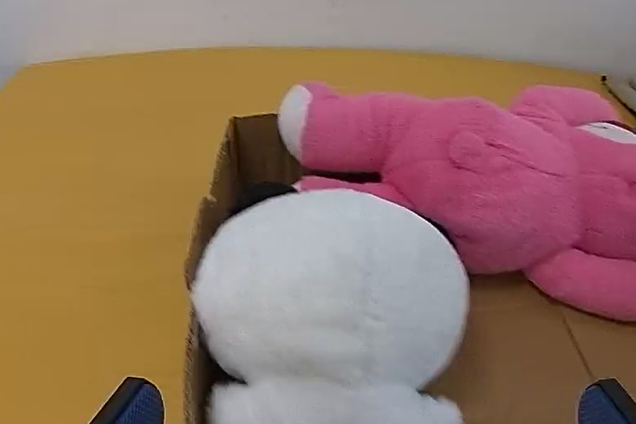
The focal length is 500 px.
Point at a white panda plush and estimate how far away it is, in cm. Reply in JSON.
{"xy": [326, 299], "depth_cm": 23.8}
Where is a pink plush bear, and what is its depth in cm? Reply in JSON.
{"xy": [543, 189], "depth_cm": 37.0}
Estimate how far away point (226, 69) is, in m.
0.721
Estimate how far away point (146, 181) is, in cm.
48.8
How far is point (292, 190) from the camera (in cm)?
35.4
